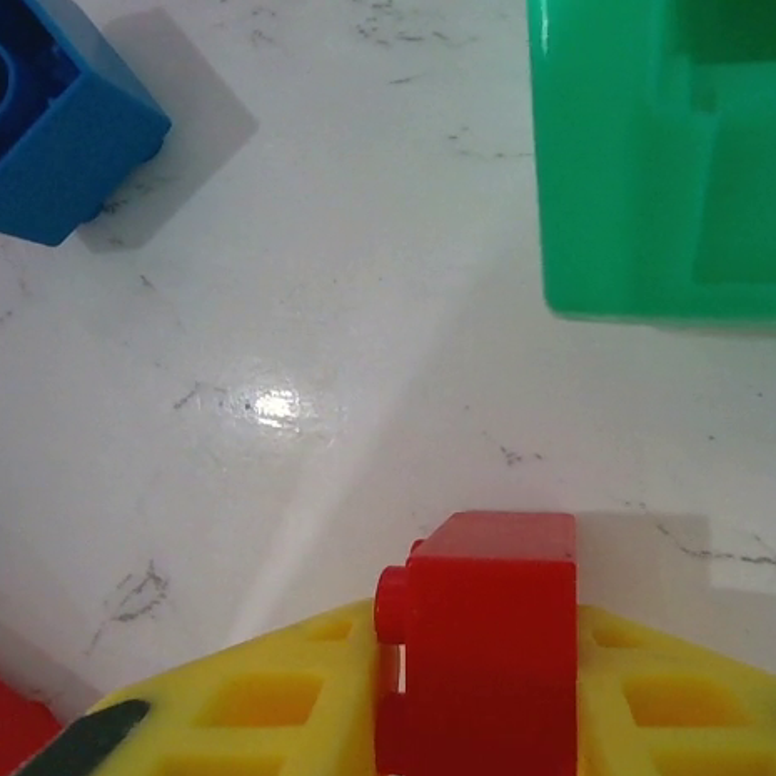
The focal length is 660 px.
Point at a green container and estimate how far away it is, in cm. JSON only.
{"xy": [766, 151], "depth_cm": 5.6}
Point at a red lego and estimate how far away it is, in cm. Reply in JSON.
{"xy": [478, 606], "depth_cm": 7.0}
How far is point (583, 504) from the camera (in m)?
0.102
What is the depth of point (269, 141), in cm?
11.4
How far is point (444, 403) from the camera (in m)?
0.107
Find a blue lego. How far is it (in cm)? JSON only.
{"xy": [47, 120], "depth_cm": 9.5}
